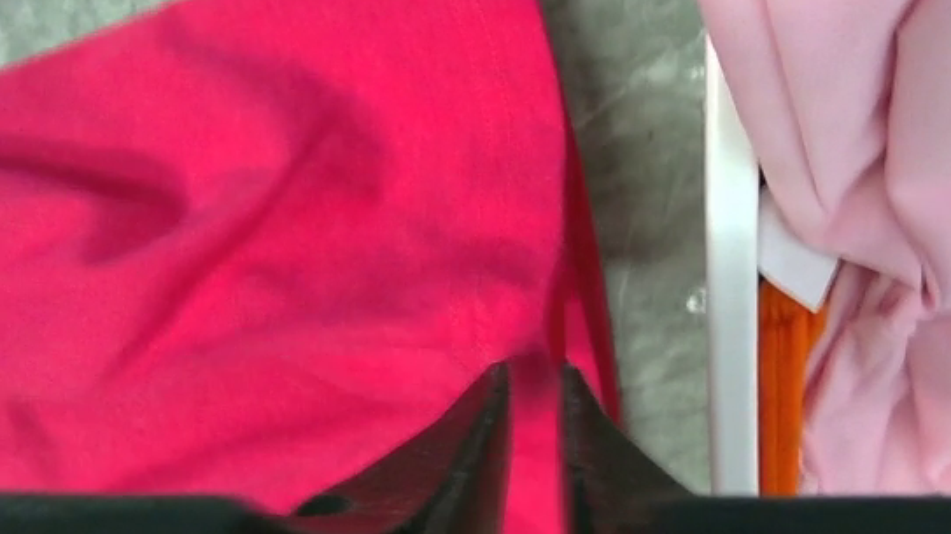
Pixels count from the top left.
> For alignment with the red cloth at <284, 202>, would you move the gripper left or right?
left
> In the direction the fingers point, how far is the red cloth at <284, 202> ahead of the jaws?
8.0 cm
